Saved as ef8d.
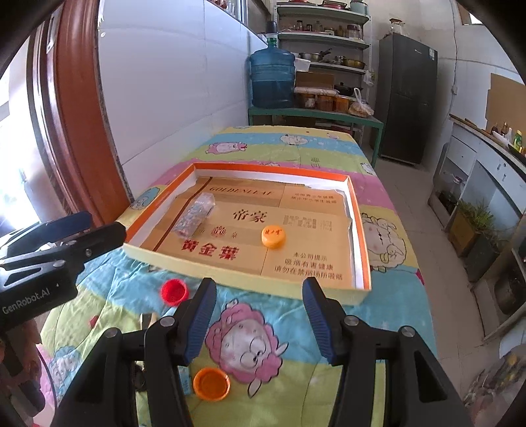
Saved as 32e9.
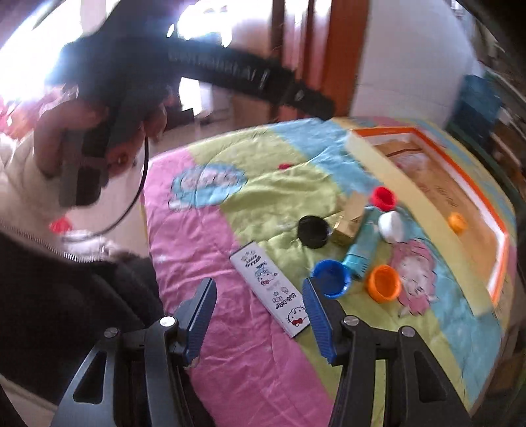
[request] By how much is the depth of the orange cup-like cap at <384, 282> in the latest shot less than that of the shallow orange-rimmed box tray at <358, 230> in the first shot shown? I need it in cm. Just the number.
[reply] 8.8
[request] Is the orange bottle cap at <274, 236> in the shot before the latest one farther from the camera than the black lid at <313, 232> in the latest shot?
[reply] yes
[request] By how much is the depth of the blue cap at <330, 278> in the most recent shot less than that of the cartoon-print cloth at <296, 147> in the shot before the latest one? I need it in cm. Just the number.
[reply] 36.6
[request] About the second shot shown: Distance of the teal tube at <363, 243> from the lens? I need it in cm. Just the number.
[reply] 16.1
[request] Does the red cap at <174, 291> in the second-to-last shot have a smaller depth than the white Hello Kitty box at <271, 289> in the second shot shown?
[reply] no
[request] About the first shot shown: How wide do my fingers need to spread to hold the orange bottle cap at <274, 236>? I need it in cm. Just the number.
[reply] 3.0
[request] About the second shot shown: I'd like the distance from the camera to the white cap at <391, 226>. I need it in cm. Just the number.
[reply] 16.2
